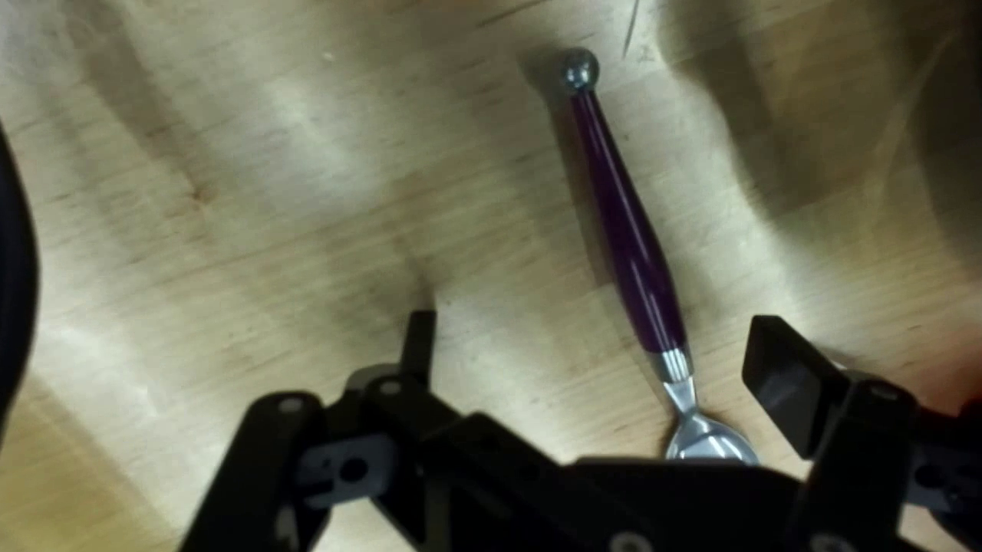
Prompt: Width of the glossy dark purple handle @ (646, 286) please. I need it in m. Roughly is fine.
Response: 0.01 meters

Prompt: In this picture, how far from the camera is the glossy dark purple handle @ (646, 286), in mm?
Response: 153 millimeters

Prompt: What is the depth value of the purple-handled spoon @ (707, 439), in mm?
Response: 177 millimeters

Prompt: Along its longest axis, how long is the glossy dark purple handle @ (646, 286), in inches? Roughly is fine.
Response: 3 inches

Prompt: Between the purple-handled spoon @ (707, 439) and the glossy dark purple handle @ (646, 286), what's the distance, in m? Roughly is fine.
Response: 0.06 meters

